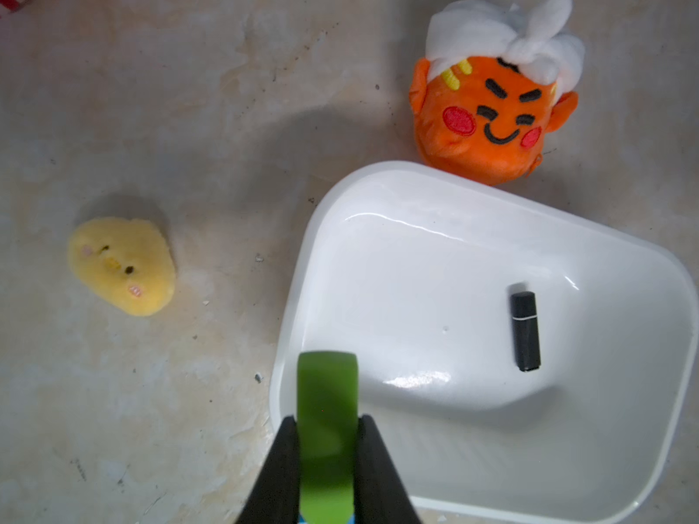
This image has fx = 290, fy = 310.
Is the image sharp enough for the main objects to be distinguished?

Yes, the main objects are clear enough to be distinguished.

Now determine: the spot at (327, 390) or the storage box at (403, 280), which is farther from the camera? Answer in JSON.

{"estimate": "storage box"}

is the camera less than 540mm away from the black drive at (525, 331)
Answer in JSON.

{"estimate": true}

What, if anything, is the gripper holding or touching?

The gripper appears to be holding a green, elongated object between its dark fingers.

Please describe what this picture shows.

The picture shows a gripper with a green object near a white container holding a small black item, with an orange-faced plush toy and a small yellow plush toy resting on the surface nearby.

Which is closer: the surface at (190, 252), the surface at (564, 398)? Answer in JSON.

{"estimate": "surface at (190, 252)"}

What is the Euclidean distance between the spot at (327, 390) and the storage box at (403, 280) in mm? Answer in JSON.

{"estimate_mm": 147}

